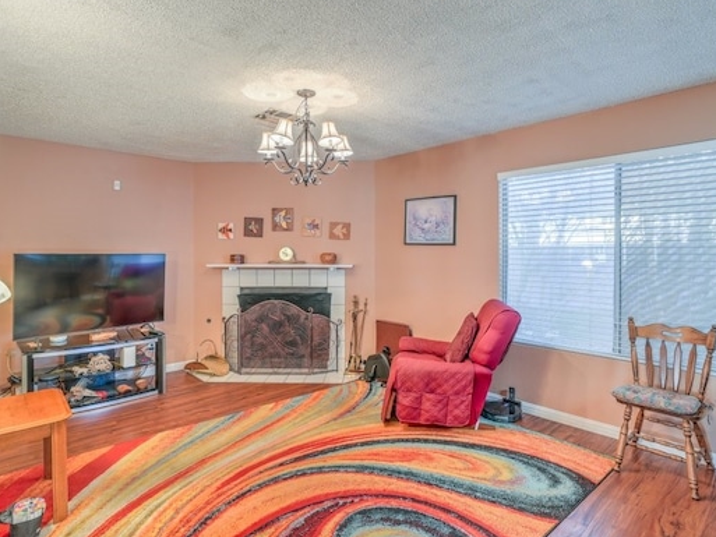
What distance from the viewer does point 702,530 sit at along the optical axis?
220 cm

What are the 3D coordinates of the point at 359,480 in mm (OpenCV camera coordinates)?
(7, 1254, 2594)

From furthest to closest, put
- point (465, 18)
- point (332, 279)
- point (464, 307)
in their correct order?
point (332, 279) > point (464, 307) > point (465, 18)

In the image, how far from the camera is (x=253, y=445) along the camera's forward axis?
10.1 ft

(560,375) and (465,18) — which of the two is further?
(560,375)

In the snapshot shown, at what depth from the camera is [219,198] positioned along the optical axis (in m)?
5.08

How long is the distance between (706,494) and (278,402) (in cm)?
308

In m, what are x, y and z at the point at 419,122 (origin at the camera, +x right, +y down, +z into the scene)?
(0.50, -1.21, 3.56)

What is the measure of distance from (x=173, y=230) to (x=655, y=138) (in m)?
4.63

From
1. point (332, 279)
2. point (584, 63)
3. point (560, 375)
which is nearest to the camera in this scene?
point (584, 63)

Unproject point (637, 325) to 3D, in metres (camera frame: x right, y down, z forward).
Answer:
(2.00, 0.41, 3.13)

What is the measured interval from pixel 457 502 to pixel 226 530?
1200mm

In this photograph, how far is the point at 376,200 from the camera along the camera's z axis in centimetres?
512

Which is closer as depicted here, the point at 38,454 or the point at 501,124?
the point at 38,454

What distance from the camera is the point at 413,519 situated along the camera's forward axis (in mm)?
2233

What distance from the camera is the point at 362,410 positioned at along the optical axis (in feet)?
12.3

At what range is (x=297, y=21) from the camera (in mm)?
1999

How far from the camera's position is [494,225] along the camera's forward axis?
400 centimetres

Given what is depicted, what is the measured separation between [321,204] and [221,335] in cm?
195

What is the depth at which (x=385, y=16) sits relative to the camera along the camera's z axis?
6.43 feet

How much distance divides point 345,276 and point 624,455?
10.3ft

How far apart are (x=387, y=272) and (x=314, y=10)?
11.1ft

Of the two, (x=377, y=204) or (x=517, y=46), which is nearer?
(x=517, y=46)
